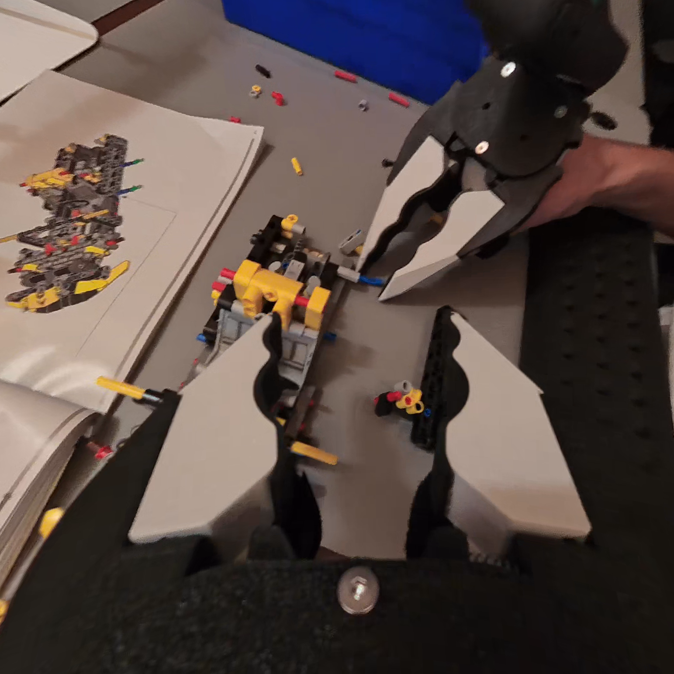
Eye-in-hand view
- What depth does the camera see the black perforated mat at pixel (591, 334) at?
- Its depth is about 242 millimeters.
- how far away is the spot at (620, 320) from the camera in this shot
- Maybe 247 millimeters.
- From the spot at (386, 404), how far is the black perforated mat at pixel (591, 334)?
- Approximately 166 millimeters.
